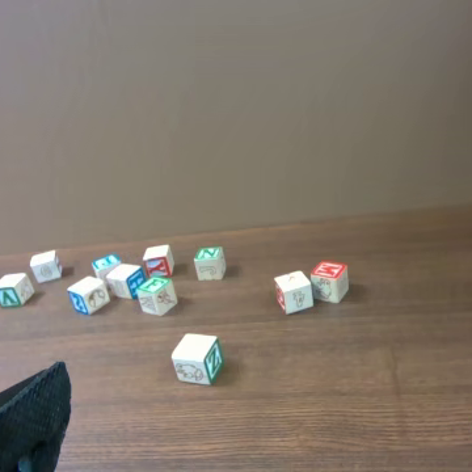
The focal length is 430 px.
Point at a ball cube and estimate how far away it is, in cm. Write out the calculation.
Position in the image: (295, 299)
Endpoints: (289, 274), (299, 310)
Span in pixels = √((299 - 289)² + (310 - 274)²) = 37 px
Real span ≈ 3.7 cm
Depth = focal length × real span / span in pixels = 430 × 3.7 / 37 = 43.0 cm
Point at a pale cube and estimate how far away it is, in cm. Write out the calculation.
Position in the image: (157, 296)
Endpoints: (138, 296), (176, 296)
Span in pixels = 176 - 138 = 38 px
Real span ≈ 4.0 cm
Depth = focal length × real span / span in pixels = 430 × 4.0 / 38 = 45.3 cm
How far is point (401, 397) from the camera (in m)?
0.318
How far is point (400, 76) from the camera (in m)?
0.542
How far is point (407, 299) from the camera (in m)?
0.428
